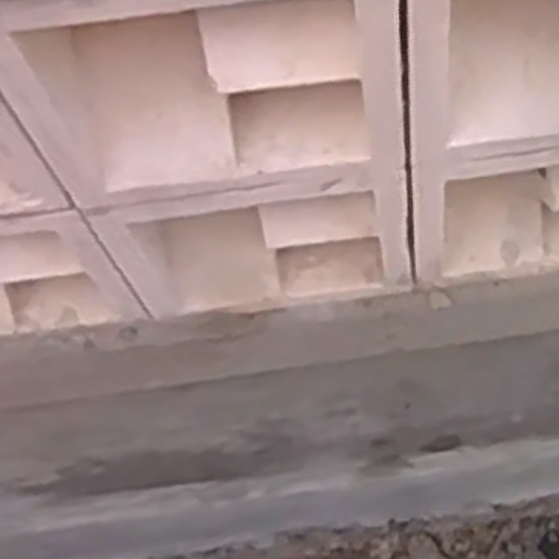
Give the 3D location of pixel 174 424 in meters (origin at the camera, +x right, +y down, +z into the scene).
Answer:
(-0.099, 0.138, 1.051)

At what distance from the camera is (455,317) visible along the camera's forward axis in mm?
838

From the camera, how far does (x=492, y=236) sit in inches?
30.83

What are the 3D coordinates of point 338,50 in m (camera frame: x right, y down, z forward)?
(0.030, -0.116, 0.533)

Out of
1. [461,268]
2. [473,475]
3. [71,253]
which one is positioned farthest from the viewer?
[473,475]

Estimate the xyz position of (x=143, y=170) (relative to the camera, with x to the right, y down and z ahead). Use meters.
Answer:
(-0.077, -0.063, 0.625)

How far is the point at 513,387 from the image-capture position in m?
1.06

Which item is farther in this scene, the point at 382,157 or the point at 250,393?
the point at 250,393

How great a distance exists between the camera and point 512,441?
124.7 centimetres

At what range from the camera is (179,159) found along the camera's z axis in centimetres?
62.2

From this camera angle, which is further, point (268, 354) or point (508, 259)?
point (268, 354)

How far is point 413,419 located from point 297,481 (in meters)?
0.20

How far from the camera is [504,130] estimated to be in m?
0.61

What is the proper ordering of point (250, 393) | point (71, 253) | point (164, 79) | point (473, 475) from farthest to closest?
1. point (473, 475)
2. point (250, 393)
3. point (71, 253)
4. point (164, 79)

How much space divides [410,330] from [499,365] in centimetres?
18.6

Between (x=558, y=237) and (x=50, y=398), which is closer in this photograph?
(x=558, y=237)

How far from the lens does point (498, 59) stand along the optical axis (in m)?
0.59

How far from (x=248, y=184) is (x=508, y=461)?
0.78m

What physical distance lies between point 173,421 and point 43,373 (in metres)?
0.20

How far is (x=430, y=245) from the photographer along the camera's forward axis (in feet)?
2.45

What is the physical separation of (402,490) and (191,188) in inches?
32.26

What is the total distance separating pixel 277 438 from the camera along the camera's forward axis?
114.2 cm

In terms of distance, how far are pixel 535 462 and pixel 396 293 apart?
1.993ft
